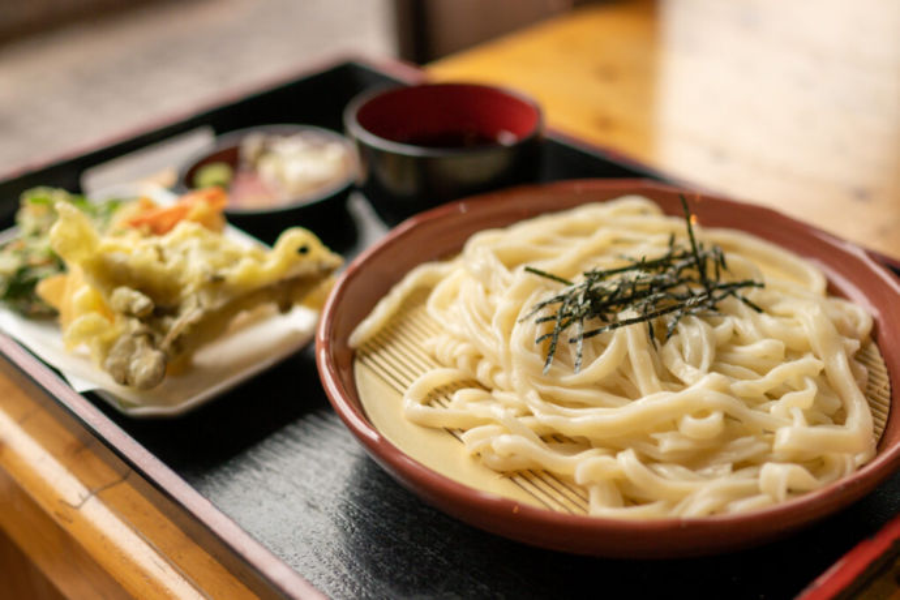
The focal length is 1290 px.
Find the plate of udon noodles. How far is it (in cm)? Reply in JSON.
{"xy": [618, 368], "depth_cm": 51.8}
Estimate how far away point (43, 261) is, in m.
0.621
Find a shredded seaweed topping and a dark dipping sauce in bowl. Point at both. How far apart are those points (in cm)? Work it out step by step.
Shredded seaweed topping: at (639, 295), depth ~ 53.7 cm
Dark dipping sauce in bowl: at (441, 144), depth ~ 71.1 cm
Offset across the image ~ 11.9 cm
Depth offset = 71.1 - 53.7 = 17.4 cm
Distance = sqrt(offset across the image**2 + depth offset**2) = sqrt(11.9**2 + 17.4**2) = 21.1 cm
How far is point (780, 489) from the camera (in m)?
0.459
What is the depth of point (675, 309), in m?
0.529
